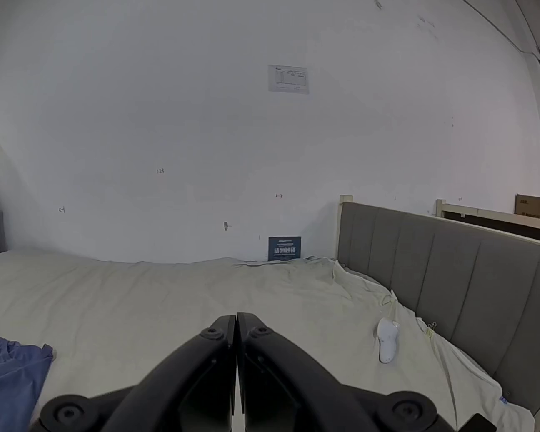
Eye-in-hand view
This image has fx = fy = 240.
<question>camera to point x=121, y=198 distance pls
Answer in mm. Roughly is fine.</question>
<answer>1080</answer>
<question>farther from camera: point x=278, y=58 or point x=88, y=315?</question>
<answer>point x=278, y=58</answer>
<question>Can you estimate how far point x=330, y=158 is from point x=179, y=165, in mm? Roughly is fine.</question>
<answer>800</answer>
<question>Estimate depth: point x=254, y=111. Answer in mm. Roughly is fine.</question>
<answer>1148</answer>
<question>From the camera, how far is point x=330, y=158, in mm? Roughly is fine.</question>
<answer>1251</answer>
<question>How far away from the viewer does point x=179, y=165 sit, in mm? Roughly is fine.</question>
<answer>1117</answer>
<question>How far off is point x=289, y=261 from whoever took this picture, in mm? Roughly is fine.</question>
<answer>1194</answer>
